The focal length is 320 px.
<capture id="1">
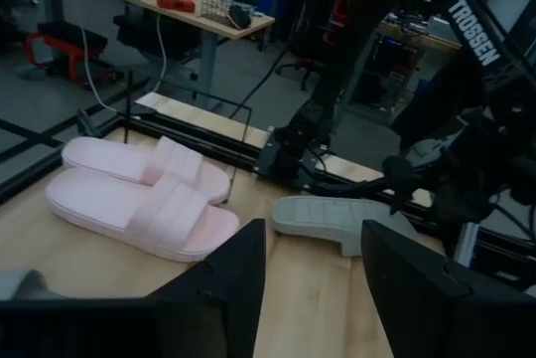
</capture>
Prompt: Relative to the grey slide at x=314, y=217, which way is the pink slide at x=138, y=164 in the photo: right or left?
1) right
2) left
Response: 2

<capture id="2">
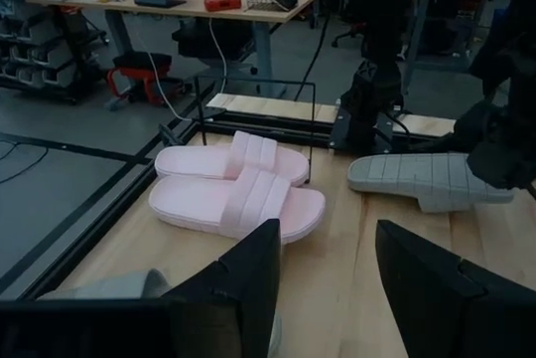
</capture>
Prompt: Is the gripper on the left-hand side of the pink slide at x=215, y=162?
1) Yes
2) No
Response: 2

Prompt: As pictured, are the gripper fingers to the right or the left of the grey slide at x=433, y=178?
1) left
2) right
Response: 1

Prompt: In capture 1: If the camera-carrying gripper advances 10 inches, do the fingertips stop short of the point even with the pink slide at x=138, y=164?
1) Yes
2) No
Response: 1

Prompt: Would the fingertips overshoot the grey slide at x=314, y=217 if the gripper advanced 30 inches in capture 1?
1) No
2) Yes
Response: 2

